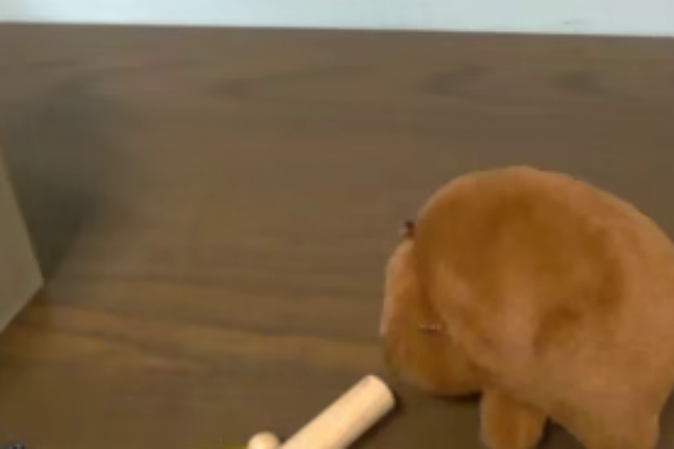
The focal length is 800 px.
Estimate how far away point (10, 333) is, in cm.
32.9
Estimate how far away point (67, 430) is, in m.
0.287
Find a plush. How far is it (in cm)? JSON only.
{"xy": [540, 303], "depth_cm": 24.5}
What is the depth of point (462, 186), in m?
0.273
